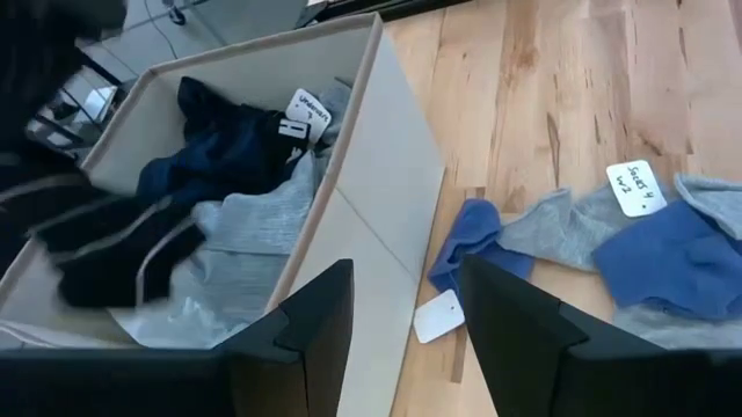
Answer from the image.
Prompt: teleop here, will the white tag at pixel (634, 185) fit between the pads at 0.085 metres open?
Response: yes

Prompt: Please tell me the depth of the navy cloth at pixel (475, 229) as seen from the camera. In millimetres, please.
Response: ~354 millimetres

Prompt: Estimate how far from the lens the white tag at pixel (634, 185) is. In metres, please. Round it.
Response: ~0.32 metres

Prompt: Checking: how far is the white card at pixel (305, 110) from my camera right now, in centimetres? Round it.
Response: ~35 centimetres

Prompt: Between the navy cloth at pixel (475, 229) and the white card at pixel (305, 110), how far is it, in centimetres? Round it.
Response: ~19 centimetres

